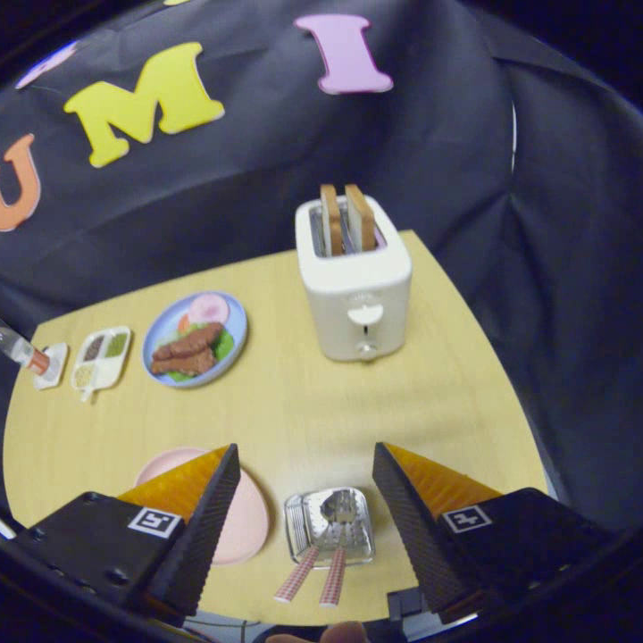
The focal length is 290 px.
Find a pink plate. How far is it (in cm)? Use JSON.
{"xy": [246, 519], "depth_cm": 26.1}
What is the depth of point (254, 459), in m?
0.33
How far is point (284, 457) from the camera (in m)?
0.32
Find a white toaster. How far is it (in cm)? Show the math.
Pixel: (358, 284)
Opposite edges: (303, 285), (411, 270)
Span in the image = √((411 - 303)² + (285 - 270)²) = 109 px
Real span ≈ 11.3 cm
Distance from the camera = focal length × real span / span in the image = 290 × 11.3 / 109 = 30.1 cm
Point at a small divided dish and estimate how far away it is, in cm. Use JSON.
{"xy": [104, 351], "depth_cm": 46.7}
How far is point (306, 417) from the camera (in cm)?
36.0
